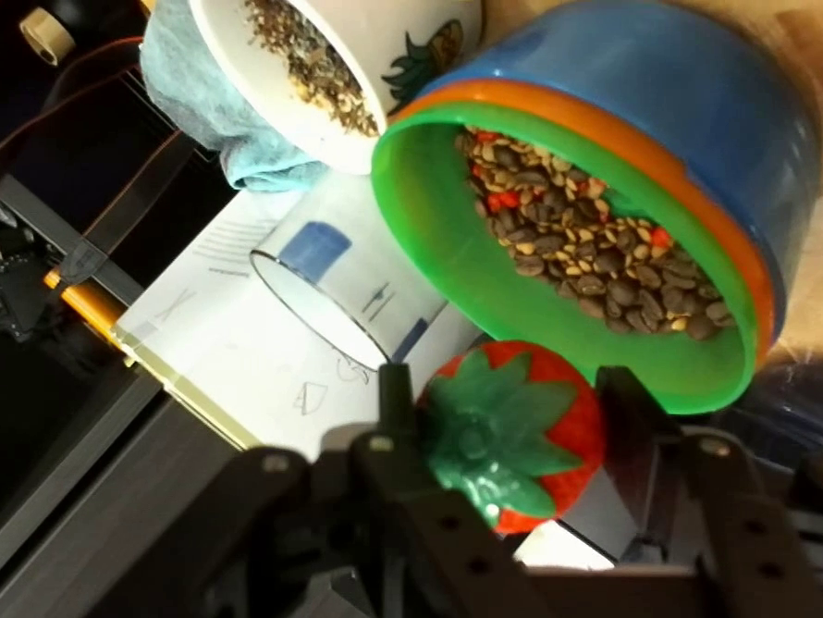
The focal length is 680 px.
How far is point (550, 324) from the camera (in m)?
0.23
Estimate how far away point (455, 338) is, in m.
0.35
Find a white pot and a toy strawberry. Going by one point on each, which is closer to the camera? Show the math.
White pot: pixel (399, 40), depth ≈ 18.9 cm
Toy strawberry: pixel (514, 438), depth ≈ 14.1 cm
Compare the depths: 14.1 < 18.9
Closer to the camera: toy strawberry
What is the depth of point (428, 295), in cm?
25.4
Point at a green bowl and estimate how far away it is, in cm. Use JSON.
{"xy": [694, 373], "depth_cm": 20.4}
